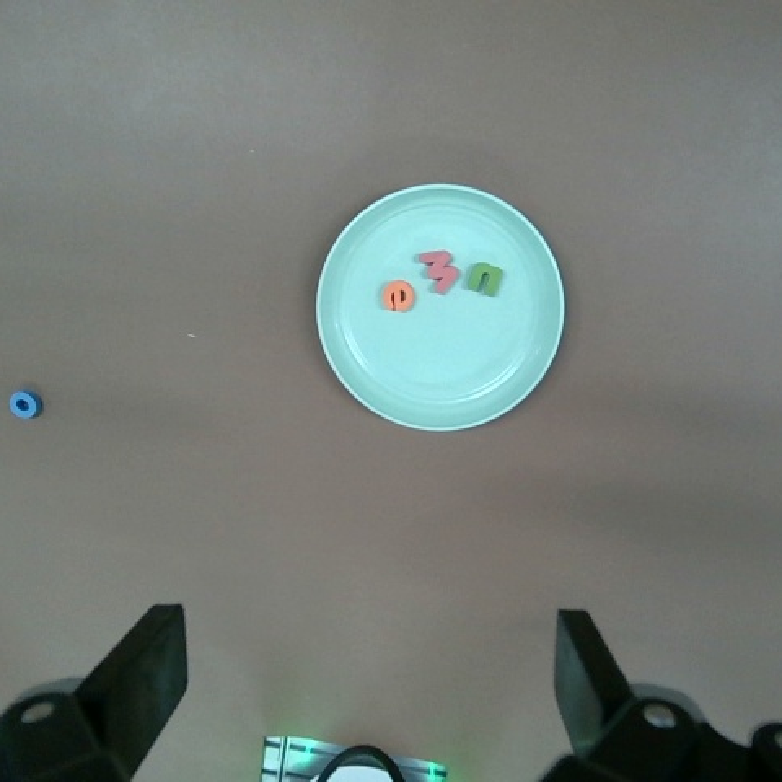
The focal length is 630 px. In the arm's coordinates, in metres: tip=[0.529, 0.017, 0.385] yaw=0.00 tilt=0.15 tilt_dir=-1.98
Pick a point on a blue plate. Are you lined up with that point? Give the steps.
Blue plate: pixel (443, 365)
Spot straight below the gripper: (427, 348)
Gap right in the image ≈ 0.013 m
Gap up in the image ≈ -0.015 m
Image right, in the arm's axes = (cos(yaw), sin(yaw)) = (cos(0.00), sin(0.00)) = (1.000, 0.000)
Image up, in the arm's axes = (-sin(yaw), cos(yaw)) = (0.000, 1.000)
Move = gap right × image right + gap up × image up = 0.013 × (1.000, 0.000) + (-0.015) × (0.000, 1.000) = (0.013, -0.015) m
Goal = tip + move = (0.529, 0.017) + (0.013, -0.015) = (0.542, 0.002) m
Distance to move = √(0.013² + (-0.015)²) = 0.01985 m
Lined up (within 0.02 m)? 0.01985 < 0.02, so yes
